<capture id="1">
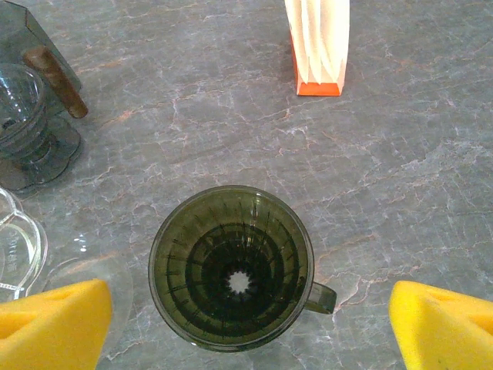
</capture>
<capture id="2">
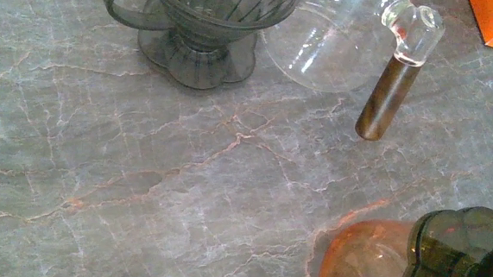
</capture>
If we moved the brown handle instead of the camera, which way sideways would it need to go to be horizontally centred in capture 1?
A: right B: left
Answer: A: right
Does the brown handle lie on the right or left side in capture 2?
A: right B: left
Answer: A: right
